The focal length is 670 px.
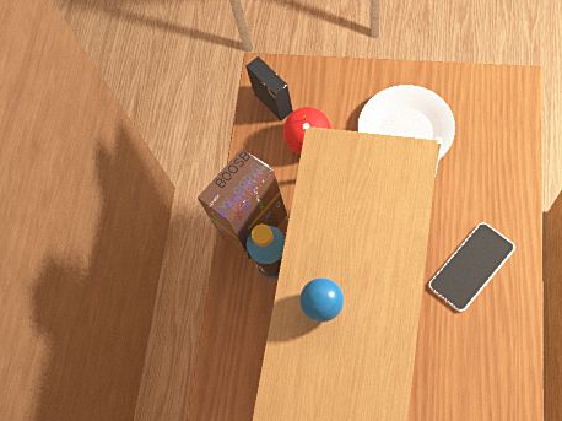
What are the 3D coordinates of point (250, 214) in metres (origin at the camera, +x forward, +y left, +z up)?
(0.992, 0.043, -0.006)

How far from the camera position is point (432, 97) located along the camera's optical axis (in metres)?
1.15

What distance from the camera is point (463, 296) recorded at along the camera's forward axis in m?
1.02

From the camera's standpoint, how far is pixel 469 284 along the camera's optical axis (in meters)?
1.02

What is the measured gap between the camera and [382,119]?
1161 millimetres

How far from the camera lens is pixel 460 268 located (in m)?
1.04

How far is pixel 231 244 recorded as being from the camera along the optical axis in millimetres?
1104

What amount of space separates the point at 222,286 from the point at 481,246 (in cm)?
42.1

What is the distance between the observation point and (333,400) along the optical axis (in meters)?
0.82

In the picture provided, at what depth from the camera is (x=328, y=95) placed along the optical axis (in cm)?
119.9

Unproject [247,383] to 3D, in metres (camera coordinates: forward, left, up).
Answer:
(1.018, 0.052, -0.266)

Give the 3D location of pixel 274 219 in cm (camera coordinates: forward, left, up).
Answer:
(108.0, 1.0, -1.4)

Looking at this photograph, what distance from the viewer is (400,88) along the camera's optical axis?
1163 millimetres
